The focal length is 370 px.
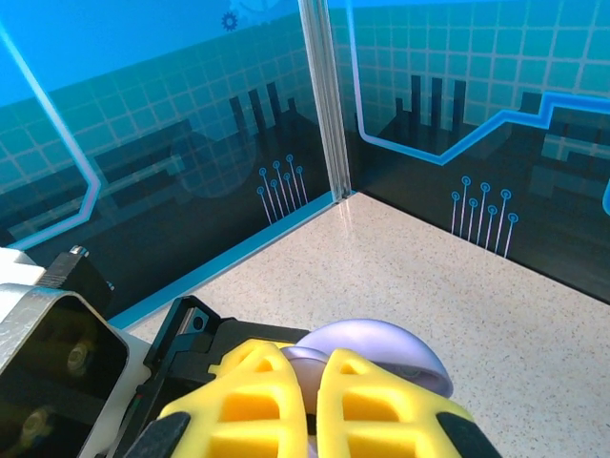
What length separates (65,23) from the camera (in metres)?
0.528

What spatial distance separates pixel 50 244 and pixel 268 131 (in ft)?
1.500

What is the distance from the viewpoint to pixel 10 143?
54.4 cm

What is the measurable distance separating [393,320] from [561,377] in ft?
0.768

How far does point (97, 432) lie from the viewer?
4.99 inches

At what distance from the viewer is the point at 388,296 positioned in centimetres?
64.6

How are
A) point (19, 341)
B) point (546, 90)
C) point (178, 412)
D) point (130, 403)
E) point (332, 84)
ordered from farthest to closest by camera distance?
point (332, 84) > point (546, 90) > point (130, 403) > point (19, 341) > point (178, 412)

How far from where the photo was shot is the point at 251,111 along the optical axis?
75.3 centimetres

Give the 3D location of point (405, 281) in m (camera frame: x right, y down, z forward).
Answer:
(0.177, 0.088, 0.666)

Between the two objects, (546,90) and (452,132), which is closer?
(546,90)

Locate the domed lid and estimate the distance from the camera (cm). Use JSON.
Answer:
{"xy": [386, 351], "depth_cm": 10.0}

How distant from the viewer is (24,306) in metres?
0.094

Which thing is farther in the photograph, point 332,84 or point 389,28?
point 332,84

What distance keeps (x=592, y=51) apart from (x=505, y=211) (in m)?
0.261

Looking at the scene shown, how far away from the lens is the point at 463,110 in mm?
602

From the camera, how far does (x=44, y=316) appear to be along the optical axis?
0.093 meters

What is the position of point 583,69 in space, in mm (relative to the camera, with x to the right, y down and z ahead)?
(337, -199, 449)

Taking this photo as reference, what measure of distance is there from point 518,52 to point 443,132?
0.176 metres
